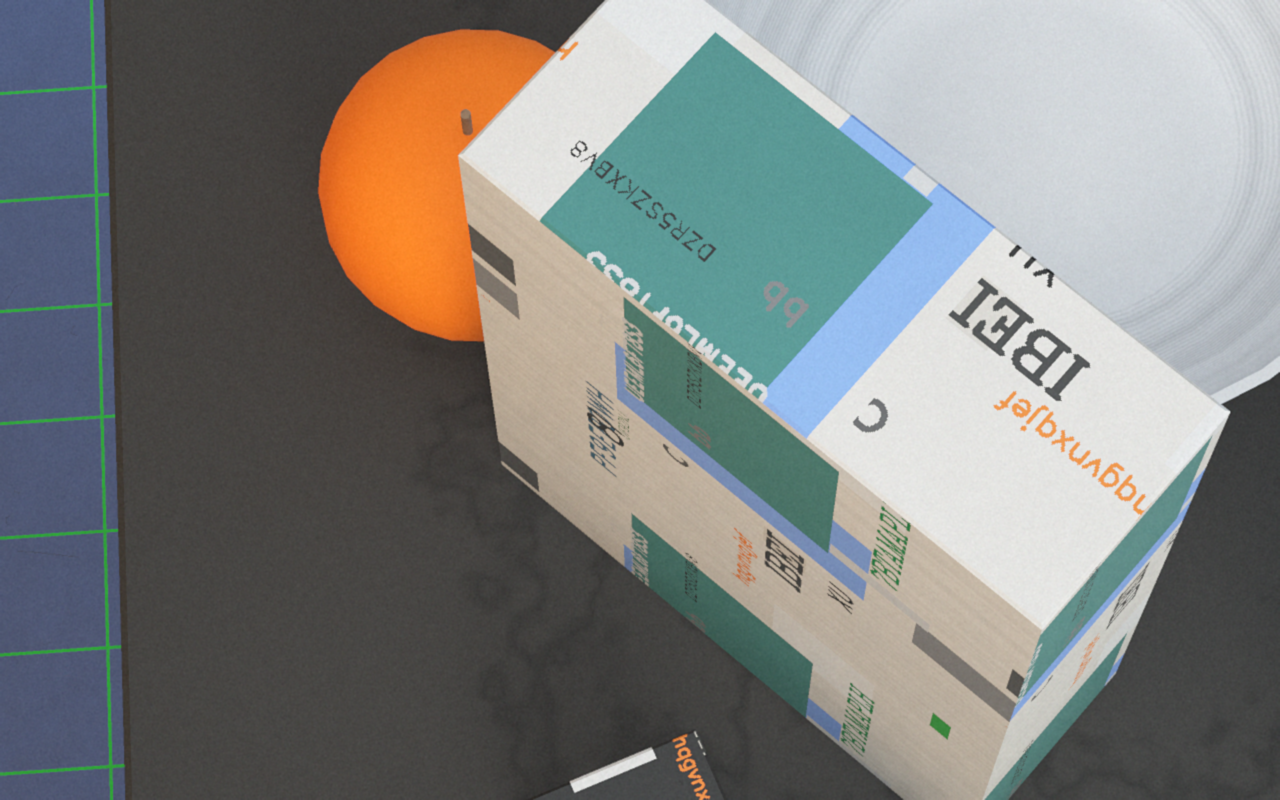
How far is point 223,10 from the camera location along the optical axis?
99.3 cm

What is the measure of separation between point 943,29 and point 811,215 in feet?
0.80

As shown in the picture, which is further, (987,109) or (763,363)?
(987,109)

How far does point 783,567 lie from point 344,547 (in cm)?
15.5

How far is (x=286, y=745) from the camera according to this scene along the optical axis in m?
0.93

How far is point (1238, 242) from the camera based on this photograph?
961 mm

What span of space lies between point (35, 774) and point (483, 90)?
1000 mm

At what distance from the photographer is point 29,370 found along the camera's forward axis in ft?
6.26

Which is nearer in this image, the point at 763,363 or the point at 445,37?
the point at 763,363

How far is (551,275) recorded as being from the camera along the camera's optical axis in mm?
779

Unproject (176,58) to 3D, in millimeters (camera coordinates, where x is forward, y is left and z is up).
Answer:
(988, 120, 88)

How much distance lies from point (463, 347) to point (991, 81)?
0.15m

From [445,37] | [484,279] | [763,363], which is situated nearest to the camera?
[763,363]

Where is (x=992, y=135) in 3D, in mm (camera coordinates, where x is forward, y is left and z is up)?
(975, -90, 67)

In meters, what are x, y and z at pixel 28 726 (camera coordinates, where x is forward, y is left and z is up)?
(1.851, 0.296, -0.158)

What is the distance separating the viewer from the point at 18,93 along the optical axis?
195.6cm

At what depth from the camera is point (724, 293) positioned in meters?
0.75

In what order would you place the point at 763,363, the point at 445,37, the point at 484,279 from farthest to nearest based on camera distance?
the point at 445,37
the point at 484,279
the point at 763,363

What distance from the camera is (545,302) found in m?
0.80

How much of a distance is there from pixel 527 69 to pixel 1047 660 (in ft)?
0.73

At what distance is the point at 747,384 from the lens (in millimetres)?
742

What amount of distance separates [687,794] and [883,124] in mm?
193

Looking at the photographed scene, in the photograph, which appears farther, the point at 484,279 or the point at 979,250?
the point at 484,279
